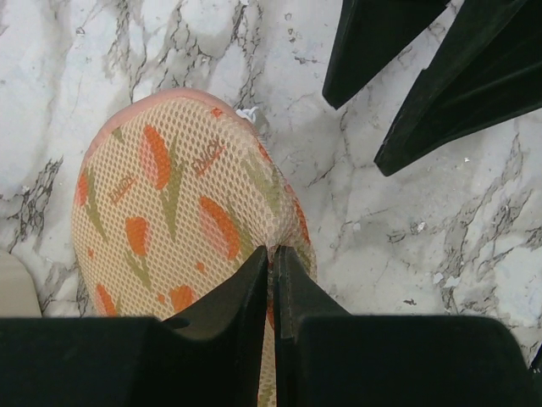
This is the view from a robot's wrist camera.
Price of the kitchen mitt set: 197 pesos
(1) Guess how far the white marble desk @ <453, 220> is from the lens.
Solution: 256 millimeters
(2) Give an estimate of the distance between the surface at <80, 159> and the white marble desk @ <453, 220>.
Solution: 284 millimeters
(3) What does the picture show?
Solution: Black gripper fingers pinch the edge of a rounded fabric item with orange tulips on a white and grey marble-look surface.
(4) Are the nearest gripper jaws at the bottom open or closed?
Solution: closed, pinching the fabric
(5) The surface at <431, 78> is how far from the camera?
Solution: 122 millimeters
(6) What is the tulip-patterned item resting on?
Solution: It is resting on a white and grey marble-patterned surface.
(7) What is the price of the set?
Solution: 197 pesos
